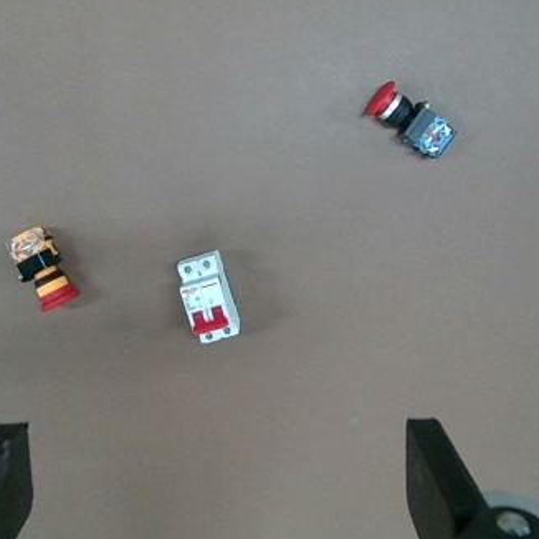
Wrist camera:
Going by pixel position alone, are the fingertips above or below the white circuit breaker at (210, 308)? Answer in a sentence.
The fingertips appear below the white circuit breaker at (210, 308) in the shot.
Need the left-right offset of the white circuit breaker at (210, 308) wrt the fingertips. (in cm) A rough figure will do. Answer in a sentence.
With respect to the gripper tips, the lateral displacement of the white circuit breaker at (210, 308) is 3 centimetres to the left.
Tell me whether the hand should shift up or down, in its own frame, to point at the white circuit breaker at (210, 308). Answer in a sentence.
To aim directly at the white circuit breaker at (210, 308), the end effector must shift, in its own frame, down.
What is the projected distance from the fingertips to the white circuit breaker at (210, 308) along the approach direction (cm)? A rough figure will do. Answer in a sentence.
For the fingertips to be even with the white circuit breaker at (210, 308), the arm must advance 39 centimetres.
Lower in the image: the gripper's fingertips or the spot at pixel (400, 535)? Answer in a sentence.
In the image, the spot at pixel (400, 535) appears lower than the gripper's fingertips.
